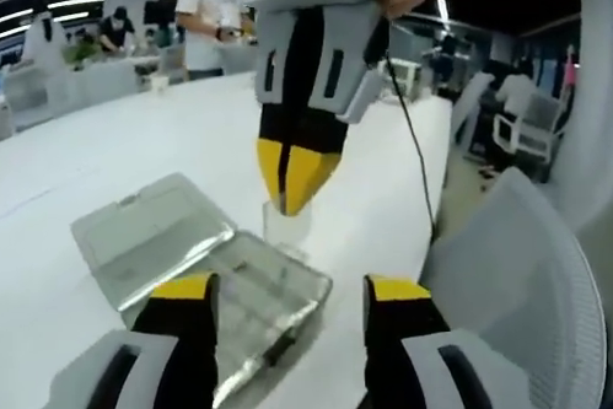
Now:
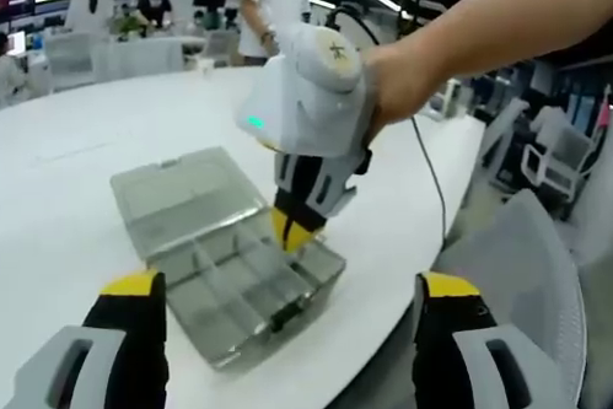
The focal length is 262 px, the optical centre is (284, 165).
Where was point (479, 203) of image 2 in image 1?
[458, 178]
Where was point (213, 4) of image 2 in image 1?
[163, 20]
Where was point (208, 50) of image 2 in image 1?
[163, 68]
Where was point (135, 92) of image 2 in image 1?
[93, 122]
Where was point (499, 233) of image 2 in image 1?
[491, 218]
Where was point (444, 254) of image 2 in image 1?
[436, 245]
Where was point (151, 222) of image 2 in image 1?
[118, 268]
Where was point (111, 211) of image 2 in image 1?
[79, 257]
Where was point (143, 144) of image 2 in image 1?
[103, 178]
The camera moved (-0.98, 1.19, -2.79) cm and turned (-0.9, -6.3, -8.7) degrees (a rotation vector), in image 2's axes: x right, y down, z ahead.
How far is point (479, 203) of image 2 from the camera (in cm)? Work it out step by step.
Match in image 1: (458, 178)
Lens distortion: too large to triangulate
Estimated depth ≈ 182.7 cm
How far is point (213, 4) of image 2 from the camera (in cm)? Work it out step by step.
Match in image 1: (163, 20)
Lens distortion: too large to triangulate
Estimated depth ≈ 315.8 cm
